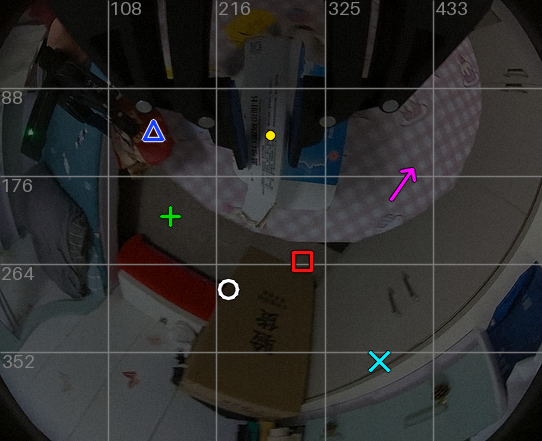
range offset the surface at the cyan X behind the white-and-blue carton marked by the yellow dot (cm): 29.7
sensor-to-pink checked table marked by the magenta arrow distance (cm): 23.8
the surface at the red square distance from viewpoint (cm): 118.2
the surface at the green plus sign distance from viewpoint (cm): 124.3
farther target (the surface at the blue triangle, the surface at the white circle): surface at the white circle
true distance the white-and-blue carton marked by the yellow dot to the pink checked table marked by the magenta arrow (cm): 24.2
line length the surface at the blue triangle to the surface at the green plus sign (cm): 115.2
